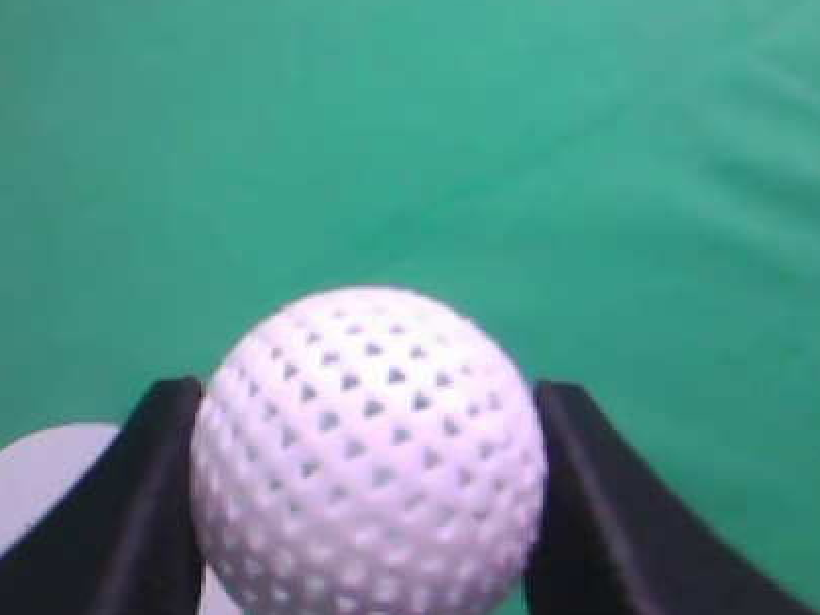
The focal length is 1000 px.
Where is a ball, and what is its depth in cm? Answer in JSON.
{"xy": [371, 453], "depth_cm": 9.0}
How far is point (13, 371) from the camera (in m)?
0.390
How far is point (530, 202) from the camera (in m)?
0.347
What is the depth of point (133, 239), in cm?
38.8
